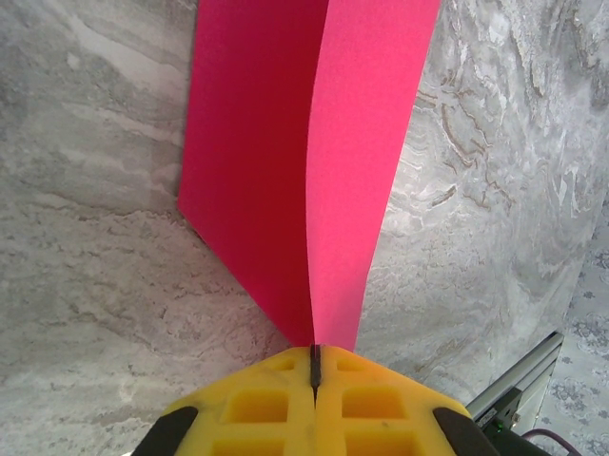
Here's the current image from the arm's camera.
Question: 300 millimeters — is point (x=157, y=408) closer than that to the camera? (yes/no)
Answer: yes

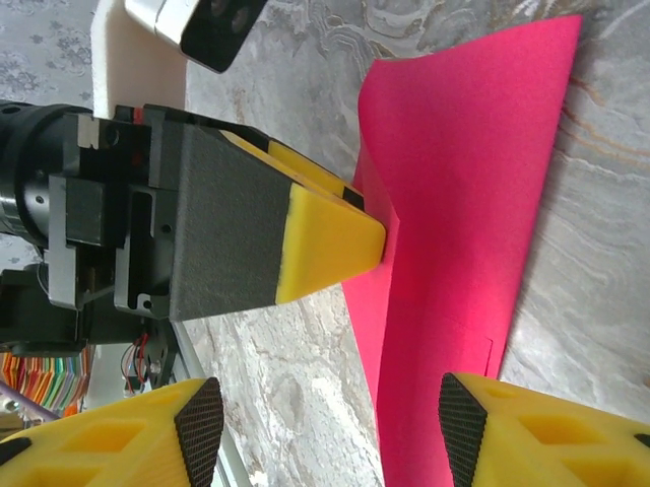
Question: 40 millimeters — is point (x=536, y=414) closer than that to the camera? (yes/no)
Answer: no

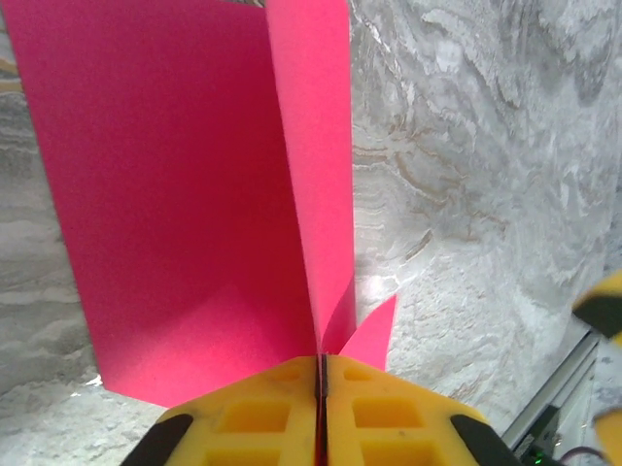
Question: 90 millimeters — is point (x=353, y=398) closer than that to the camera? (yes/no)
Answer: yes

